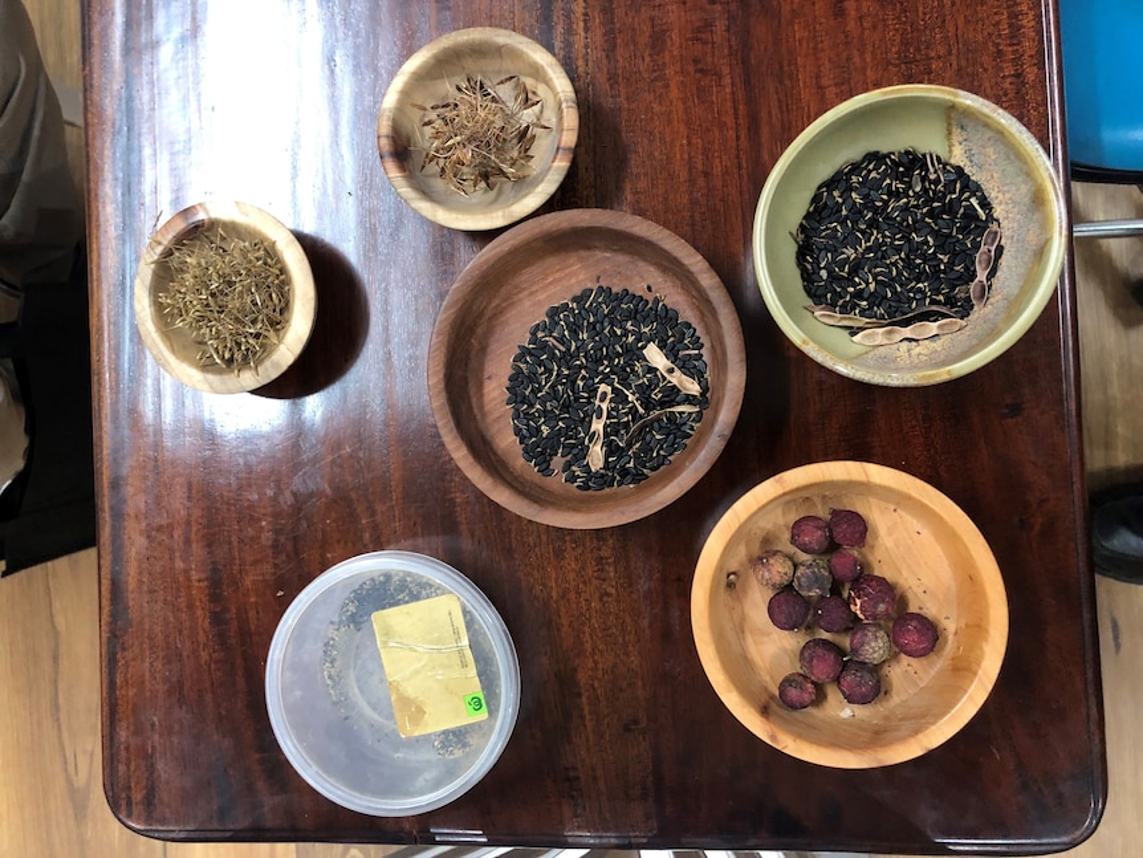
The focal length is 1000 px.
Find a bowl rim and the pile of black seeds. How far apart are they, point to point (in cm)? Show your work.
Bowl rim: pixel (752, 707), depth ≈ 45.9 cm
Pile of black seeds: pixel (594, 362), depth ≈ 49.8 cm
Difference in the image plane ≈ 17.6 cm
Depth difference = 49.8 − 45.9 = 3.9 cm
Distance = √(difference in the image plane² + depth difference²) = √(17.6² + 3.9²) = 18.0 cm
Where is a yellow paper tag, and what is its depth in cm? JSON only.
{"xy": [428, 666], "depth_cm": 50.3}
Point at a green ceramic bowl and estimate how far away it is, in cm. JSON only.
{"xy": [960, 146], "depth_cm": 46.5}
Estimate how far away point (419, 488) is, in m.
0.510
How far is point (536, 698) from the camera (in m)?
0.503
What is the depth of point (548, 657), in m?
0.503
